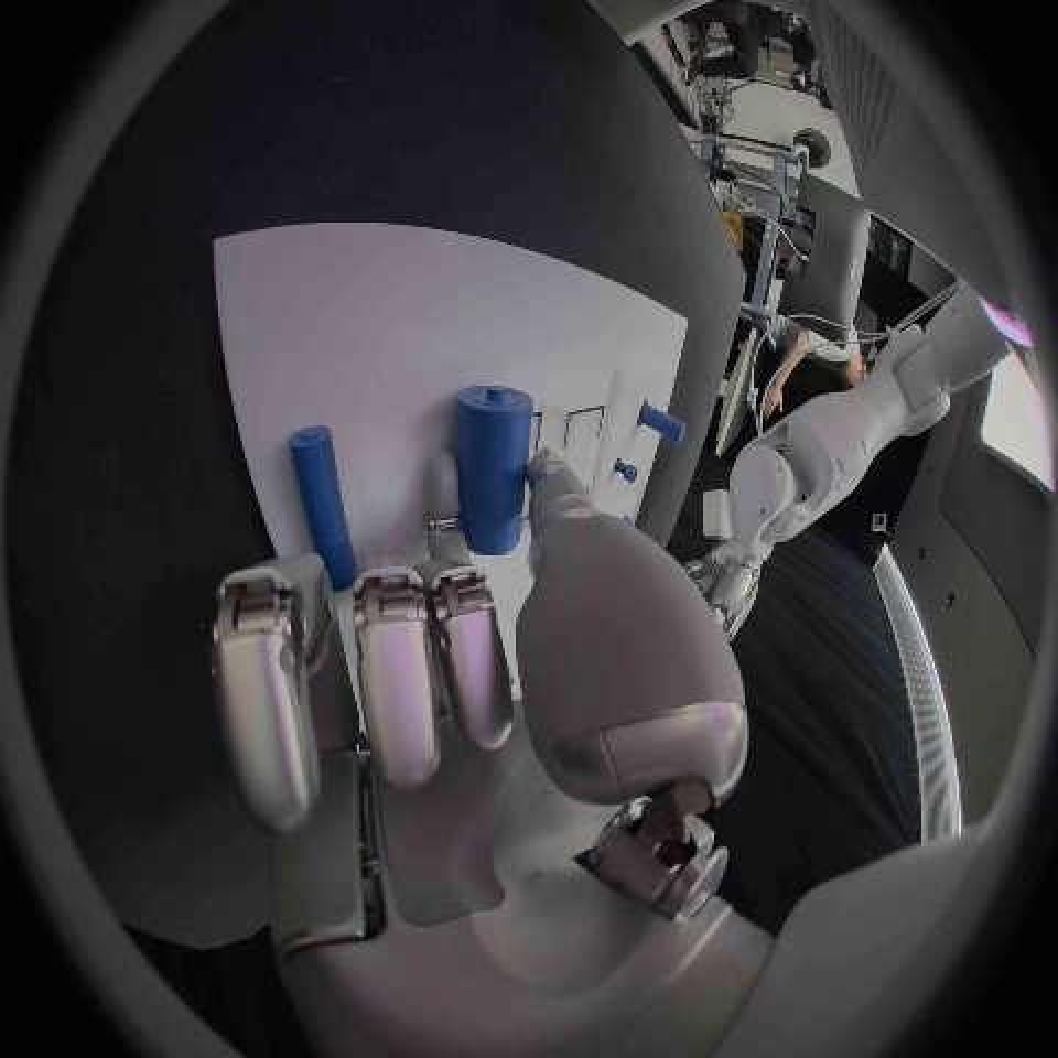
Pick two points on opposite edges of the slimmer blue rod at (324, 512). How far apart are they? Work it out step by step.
Real span: about 5.1 cm
Edges: (307, 428), (340, 592)
Span in pixels = sqrt((340 - 307)^2 + (592 - 428)^2) = 167 px
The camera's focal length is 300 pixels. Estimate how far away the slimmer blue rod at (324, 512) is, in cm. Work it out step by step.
Distance = focal length * real span / span in pixels = 300 * 5.1 / 167 = 9.2 cm
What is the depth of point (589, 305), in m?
0.161
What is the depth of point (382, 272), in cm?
8.3
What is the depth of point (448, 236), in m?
0.092
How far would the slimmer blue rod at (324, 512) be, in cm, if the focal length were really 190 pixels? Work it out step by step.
Distance = focal length * real span / span in pixels = 190 * 5.1 / 167 = 5.8 cm
